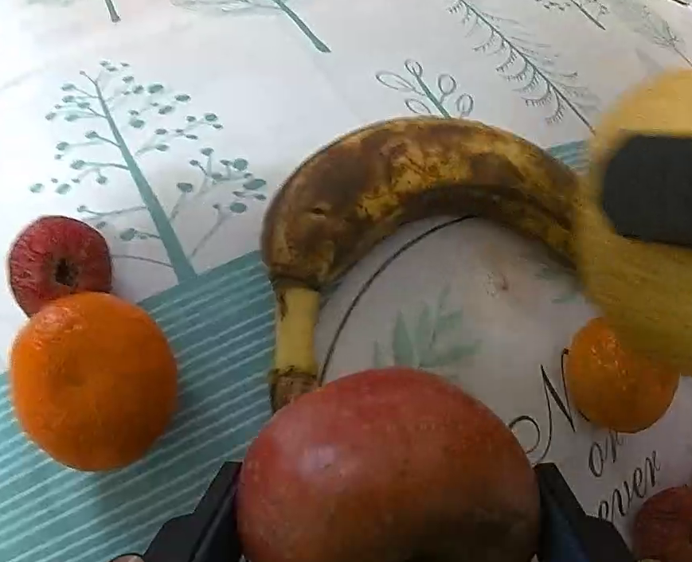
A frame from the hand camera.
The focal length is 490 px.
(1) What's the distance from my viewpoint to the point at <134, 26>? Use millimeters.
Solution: 206 millimeters
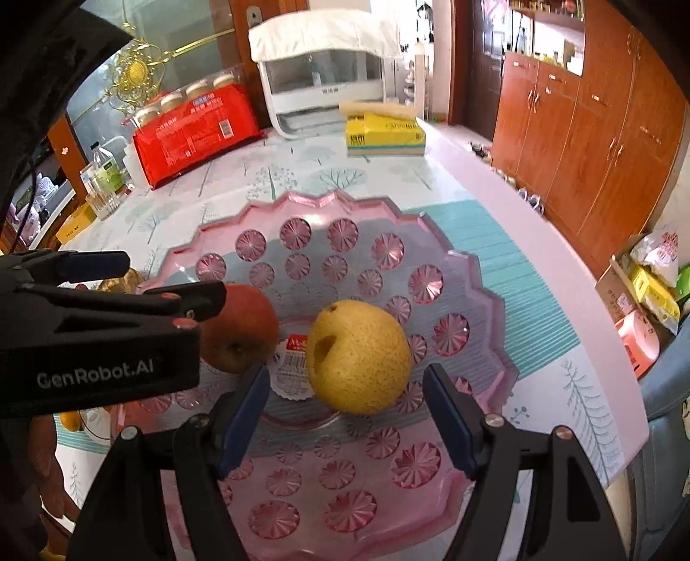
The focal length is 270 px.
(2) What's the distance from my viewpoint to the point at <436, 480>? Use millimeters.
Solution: 99 millimeters
